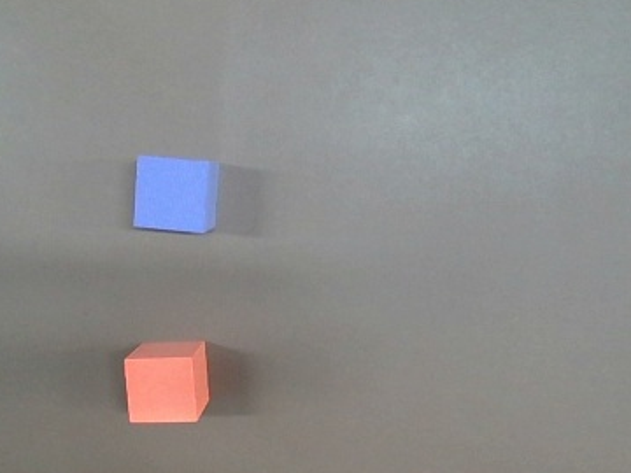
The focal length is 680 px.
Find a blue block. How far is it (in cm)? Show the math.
Location: (177, 190)
Endpoints: (135, 192), (215, 196)
Size in the image = sqrt((215 - 135)^2 + (196 - 192)^2) = 80 px
Physical size ≈ 6.8 cm
Depth = focal length * physical size / size in the image = 680 * 6.8 / 80 = 57.8 cm
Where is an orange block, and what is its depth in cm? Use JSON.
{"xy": [165, 374], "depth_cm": 60.5}
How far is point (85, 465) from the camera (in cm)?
69.1
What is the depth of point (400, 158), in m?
0.615
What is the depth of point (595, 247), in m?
0.621
